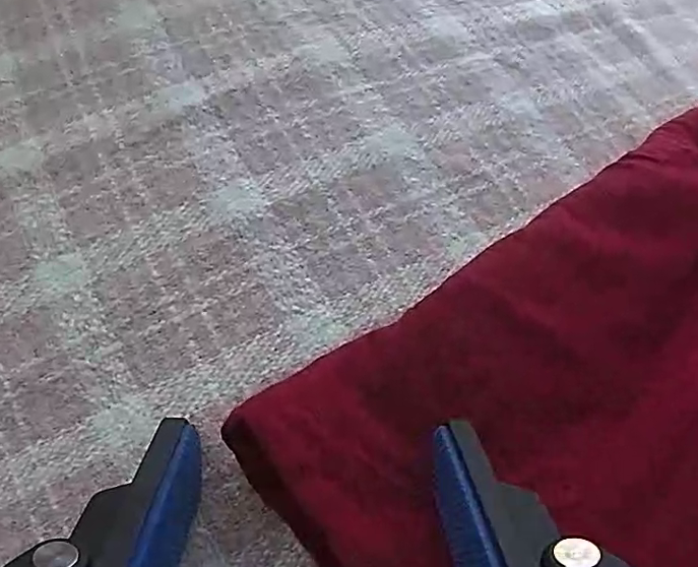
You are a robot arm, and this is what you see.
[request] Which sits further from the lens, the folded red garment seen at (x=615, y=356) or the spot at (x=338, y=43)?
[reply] spot at (x=338, y=43)
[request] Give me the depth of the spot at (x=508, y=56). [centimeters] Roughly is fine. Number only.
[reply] 21
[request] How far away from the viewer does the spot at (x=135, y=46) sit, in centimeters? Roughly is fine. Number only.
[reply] 18
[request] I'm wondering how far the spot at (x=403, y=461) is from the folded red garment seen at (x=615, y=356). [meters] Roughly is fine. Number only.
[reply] 0.06
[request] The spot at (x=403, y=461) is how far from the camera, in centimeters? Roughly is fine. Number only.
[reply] 12
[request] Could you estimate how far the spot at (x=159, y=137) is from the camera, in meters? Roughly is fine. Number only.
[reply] 0.16
